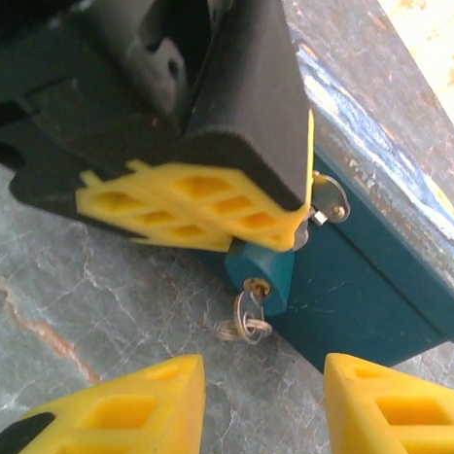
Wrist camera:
Q1. Relative move from jaws to the small metal hasp seen at [329, 205]?
A1. Right: 2.2 centimeters, up: 2.2 centimeters and forward: 5.5 centimeters.

Q2. Is the padlock seen at [262, 269] within 3 centimeters of the gripper's line of approach? Yes or no?
A2. Yes.

Q3. Could you tell me how far to the left or right the key seen at [253, 308] is from the fingers?
A3. Left: 0.4 centimeters.

Q4. How far is the padlock seen at [262, 269] beyond where the jaws currently end, along the gripper axis?
A4. 2.2 centimeters.

